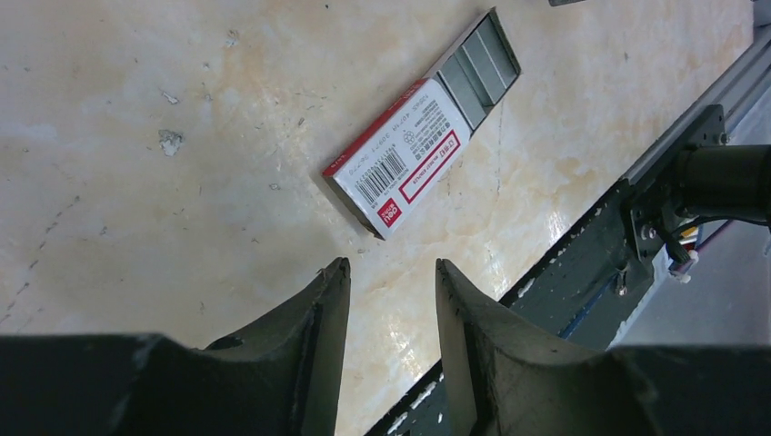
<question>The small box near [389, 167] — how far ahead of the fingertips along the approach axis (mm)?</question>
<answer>About 45 mm</answer>
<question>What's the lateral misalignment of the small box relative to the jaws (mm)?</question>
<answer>Left by 1 mm</answer>
